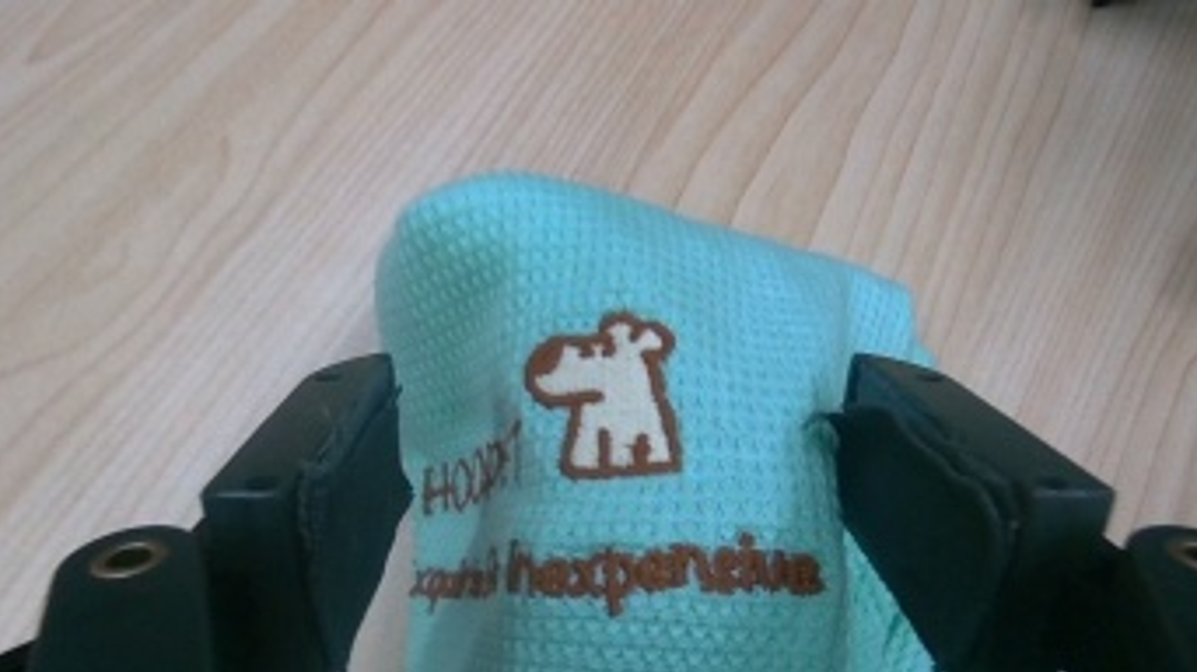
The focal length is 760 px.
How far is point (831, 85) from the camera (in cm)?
20.0
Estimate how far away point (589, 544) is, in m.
0.092
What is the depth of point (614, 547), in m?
0.092
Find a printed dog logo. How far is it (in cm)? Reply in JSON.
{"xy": [596, 376], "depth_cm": 10.1}
